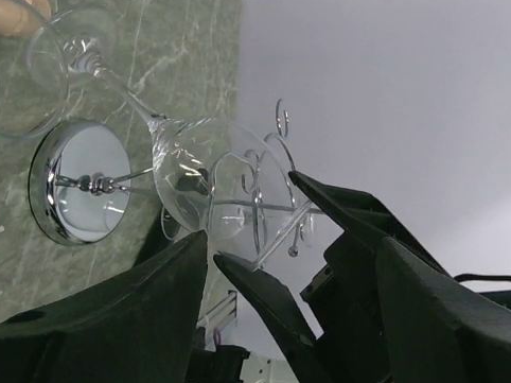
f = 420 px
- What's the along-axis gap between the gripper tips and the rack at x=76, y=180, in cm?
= 22.4
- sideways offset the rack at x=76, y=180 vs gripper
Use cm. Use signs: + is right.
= -26.0
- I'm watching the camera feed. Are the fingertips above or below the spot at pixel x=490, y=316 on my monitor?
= above
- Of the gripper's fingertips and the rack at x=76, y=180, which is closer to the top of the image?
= the rack at x=76, y=180
